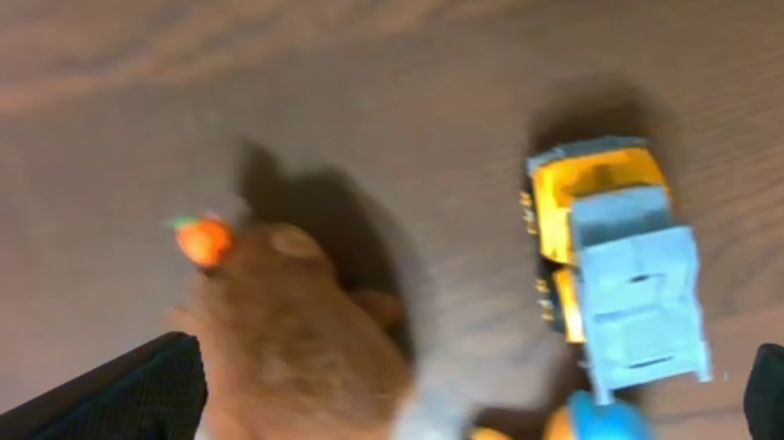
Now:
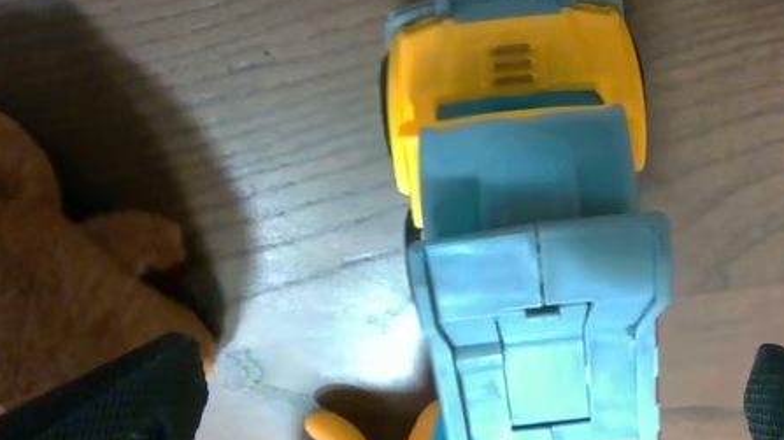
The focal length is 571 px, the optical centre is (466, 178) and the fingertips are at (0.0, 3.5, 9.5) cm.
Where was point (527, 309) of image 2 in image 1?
[632, 278]
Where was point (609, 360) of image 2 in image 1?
[674, 319]
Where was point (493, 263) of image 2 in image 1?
[615, 256]
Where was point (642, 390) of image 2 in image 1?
[694, 338]
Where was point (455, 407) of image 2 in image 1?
[597, 354]
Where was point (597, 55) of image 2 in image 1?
[642, 167]
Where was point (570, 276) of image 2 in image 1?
[651, 258]
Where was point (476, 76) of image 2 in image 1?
[587, 180]
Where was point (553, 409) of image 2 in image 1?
[649, 353]
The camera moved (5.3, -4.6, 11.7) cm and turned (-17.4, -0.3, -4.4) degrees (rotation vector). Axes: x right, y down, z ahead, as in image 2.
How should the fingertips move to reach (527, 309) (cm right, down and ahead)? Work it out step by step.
In image 1: (632, 278)
Lens distortion: small
Without the rotation = (632, 278) rotated by (17.4, 0.3, 4.4) degrees = (632, 116)
Shift in y = 116 − 309 = -193 px
Pixels from centre = 116 − 178 = -62 px
Depth = (focal length × move down − pixels from centre × move ahead) / shift = (571 × (-4.6) − (-62) × 11.7) / (-193) = (-2626.6 − (-725.4)) / (-193) = -1901.2 / (-193) = 9.9 cm
Right of the camera = (x − centre x) × depth / focal length = (527 − 466) × 9.9 / 571 = 1.1 cm
Down from the camera = (y − centre y) × depth / focal length = (309 − 178) × 9.9 / 571 = 2.3 cm
Offset = (right, down, depth) − fingertips = (1.1, 2.3, 9.9) − (0.0, 3.5, 9.5) = (1.1, -1.2, 0.4) cm
Would closing now pinch that exact spot? maybe
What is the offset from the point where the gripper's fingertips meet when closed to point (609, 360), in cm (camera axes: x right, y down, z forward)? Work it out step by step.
In image 1: (674, 319)
Lens distortion: small
Without the rotation = (674, 319) rotated by (17.4, 0.3, 4.4) degrees = (666, 158)
Shift in y = 158 − 360 = -202 px
Pixels from centre = 158 − 178 = -20 px
Depth = (focal length × move down − pixels from centre × move ahead) / shift = (571 × (-4.6) − (-20) × 11.7) / (-202) = (-2626.6 − (-234)) / (-202) = -2392.6 / (-202) = 11.8 cm
Right of the camera = (x − centre x) × depth / focal length = (609 − 466) × 11.8 / 571 = 3.0 cm
Down from the camera = (y − centre y) × depth / focal length = (360 − 178) × 11.8 / 571 = 3.8 cm
Offset = (right, down, depth) − fingertips = (3.0, 3.8, 11.8) − (0.0, 3.5, 9.5) = (3.0, 0.3, 2.3) cm
Would closing now pinch that exact spot? no
